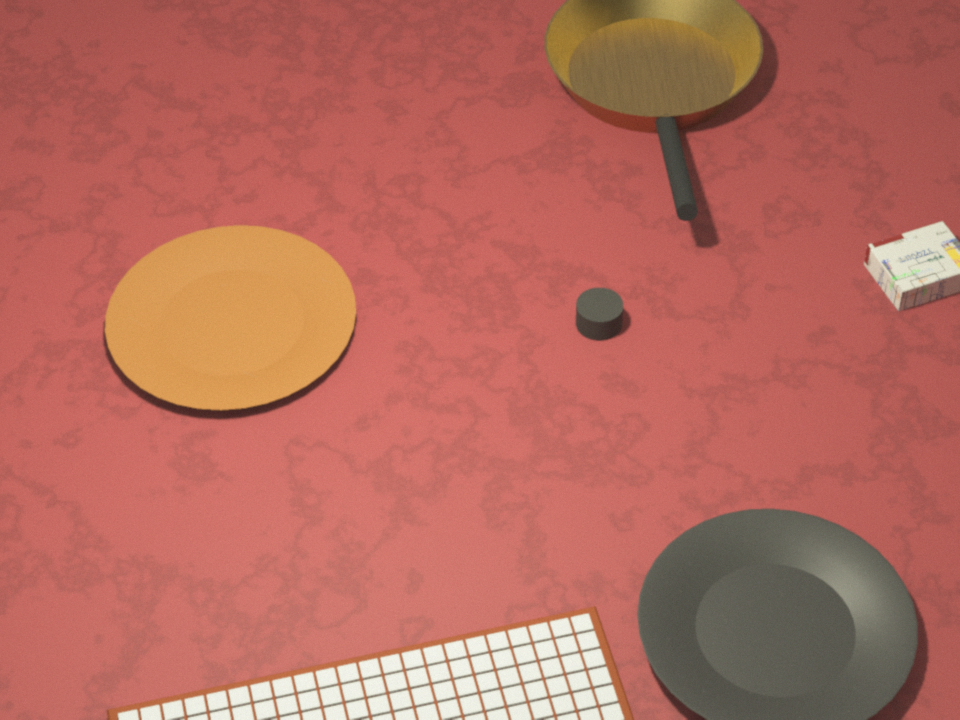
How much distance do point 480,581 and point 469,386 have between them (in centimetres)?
23.2

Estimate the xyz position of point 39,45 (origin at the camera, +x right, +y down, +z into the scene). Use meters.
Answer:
(-0.500, -0.357, 2.415)

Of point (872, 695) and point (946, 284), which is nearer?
point (872, 695)

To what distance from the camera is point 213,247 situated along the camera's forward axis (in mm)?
2182

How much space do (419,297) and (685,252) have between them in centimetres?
27.9

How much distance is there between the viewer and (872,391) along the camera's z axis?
6.748 ft

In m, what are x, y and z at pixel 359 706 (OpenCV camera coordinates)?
(-0.103, 0.295, 1.809)

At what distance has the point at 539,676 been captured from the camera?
182.7cm

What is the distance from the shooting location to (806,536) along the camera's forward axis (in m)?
1.93

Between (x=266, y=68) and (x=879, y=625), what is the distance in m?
0.96

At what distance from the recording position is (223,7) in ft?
8.06

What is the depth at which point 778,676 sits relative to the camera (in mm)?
1839

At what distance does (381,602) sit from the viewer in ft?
6.24

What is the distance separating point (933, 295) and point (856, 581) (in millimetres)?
370

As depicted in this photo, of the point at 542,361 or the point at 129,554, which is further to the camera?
the point at 542,361

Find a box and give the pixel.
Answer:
(916, 265)

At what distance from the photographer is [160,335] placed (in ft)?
6.93

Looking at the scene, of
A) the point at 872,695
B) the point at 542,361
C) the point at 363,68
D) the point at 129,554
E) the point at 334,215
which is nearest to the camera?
the point at 872,695
